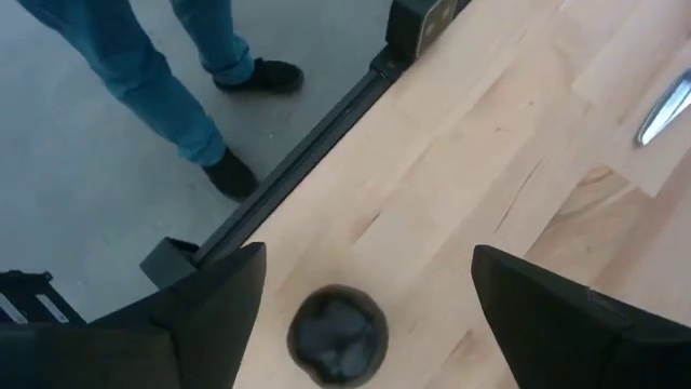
Query: In this image, which is closer: pixel 461,310 or the blackish round fruit located at 337,334?
Result: The blackish round fruit located at 337,334.
Query: Is pixel 228,337 more remote from the camera than pixel 617,79? (yes/no)
Result: No.
Query: Is pixel 30,48 nearer the camera than pixel 367,271 is? (yes/no)
Result: No.
Query: Does the gap between the lens and pixel 491,169 exceed 45 cm? (yes/no)
Result: No.
Query: More than 10 cm between the camera and pixel 434,309? (yes/no)
Result: Yes.
Query: Checking: how far is pixel 367,271 from pixel 461,310?
Result: Around 6.6 cm.
Query: How far apart are pixel 434,309 and the blackish round fruit located at 337,334 in real space, point to point?
Result: Around 7.8 cm.
Query: Estimate the true distance between pixel 228,337 and pixel 617,79.
Result: Around 32.5 cm.
